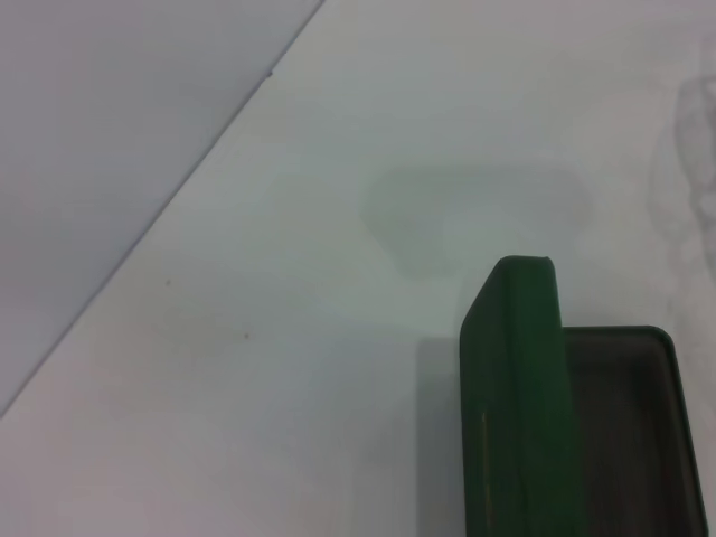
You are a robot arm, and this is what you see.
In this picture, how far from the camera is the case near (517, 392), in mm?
191 mm

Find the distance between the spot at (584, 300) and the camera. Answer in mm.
287 mm

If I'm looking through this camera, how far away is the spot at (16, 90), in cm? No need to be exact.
24 cm

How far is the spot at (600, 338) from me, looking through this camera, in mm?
276 mm

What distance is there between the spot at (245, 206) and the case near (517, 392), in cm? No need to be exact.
18 cm

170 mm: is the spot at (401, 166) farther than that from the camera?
yes

